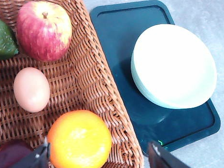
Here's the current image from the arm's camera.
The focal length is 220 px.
**Question:** Would you mind estimating how wide the apple seen at (44, 29) is? Give it in meters.
**Answer:** 0.067 m.

**Question:** What does the egg seen at (31, 89) measure across? Give it in meters.
**Answer:** 0.042 m.

**Question:** From where this photo was taken, how far away is the apple seen at (44, 29)? Give it in meters.
**Answer:** 0.264 m.

**Question:** Say the depth of the egg seen at (31, 89). Give it in meters.
**Answer:** 0.268 m.

